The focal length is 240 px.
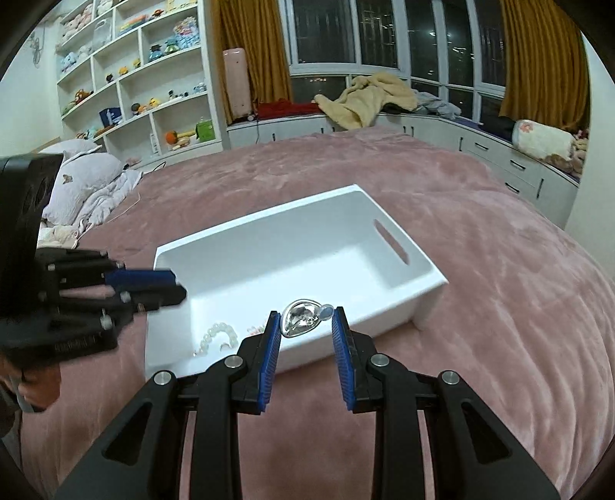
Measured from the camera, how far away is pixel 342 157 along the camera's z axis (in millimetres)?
756

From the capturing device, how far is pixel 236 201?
19.37 inches

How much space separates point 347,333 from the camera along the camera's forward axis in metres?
0.100

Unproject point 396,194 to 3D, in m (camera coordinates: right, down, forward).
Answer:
(0.194, -0.136, 0.483)

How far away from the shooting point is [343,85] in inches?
72.93

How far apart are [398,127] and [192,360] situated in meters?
1.994

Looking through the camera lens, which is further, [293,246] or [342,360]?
[293,246]

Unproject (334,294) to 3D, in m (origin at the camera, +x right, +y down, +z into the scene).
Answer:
(0.036, 0.052, 0.315)

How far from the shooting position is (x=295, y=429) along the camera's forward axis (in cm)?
18.8

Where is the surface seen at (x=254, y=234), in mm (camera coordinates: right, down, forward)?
(-69, -28, 300)

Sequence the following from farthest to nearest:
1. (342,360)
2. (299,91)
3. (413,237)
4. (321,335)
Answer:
(299,91), (413,237), (321,335), (342,360)

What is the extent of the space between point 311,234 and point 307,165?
1.555 feet

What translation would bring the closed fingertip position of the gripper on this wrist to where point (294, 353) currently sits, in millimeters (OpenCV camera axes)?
(-14, 54, 78)

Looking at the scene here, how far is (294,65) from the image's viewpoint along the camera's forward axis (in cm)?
162.6

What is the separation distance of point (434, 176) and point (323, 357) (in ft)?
1.712

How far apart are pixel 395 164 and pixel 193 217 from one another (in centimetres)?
49.6

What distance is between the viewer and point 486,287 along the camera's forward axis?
0.281 m

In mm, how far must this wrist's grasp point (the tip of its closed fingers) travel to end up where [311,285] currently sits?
201

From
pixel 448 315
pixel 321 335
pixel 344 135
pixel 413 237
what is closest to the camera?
pixel 321 335

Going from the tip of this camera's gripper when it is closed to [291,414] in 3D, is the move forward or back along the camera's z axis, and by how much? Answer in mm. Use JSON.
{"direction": "forward", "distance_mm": 72}

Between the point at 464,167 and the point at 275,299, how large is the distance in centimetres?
63.4

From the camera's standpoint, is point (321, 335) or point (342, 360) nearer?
point (342, 360)

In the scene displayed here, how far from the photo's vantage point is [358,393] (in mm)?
67

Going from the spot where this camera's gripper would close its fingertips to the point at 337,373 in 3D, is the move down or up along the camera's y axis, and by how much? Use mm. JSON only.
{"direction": "down", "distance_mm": 91}

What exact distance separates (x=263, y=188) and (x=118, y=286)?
0.440 meters

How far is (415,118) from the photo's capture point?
1.575 meters

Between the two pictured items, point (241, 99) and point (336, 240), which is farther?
point (241, 99)
